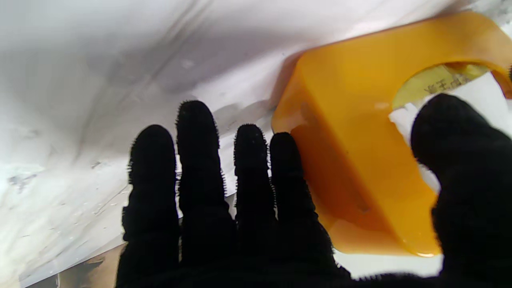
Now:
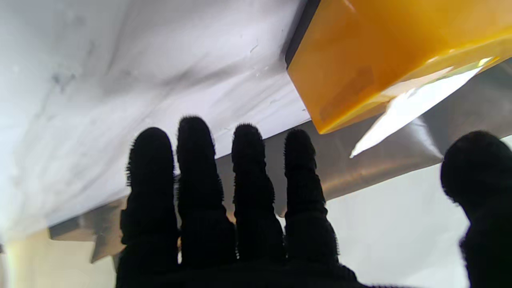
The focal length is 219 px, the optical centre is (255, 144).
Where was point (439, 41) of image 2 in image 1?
moved
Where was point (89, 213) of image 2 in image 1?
[67, 270]
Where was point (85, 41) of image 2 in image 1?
[44, 146]
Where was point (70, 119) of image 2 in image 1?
[35, 205]
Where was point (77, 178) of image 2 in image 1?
[50, 247]
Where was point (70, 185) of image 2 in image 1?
[43, 253]
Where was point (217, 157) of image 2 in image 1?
hidden
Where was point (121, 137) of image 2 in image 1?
[96, 209]
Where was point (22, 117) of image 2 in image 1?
out of view
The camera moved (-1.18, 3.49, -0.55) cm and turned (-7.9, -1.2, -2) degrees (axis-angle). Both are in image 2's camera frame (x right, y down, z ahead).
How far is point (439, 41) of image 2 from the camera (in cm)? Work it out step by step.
Same point in image 1: it moved, so can't triangulate
Depth ≈ 8.4 cm
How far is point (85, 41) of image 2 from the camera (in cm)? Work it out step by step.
Same point in image 1: (44, 146)
Lens distortion: small
With the camera's turn undone = (44, 146) rotated by (7.9, 1.2, 2) degrees = (51, 109)
Parallax in y = 109 − 41 = 68 px
Pixels from centre = 109 − 144 = -35 px
Depth = (focal length × move down − pixels from centre × move ahead) ÷ parallax = (219 × 3.49 − (-35) × (-0.55)) ÷ 68 = (764.31 − 19.25) ÷ 68 = 745.06 ÷ 68 = 11.0 cm
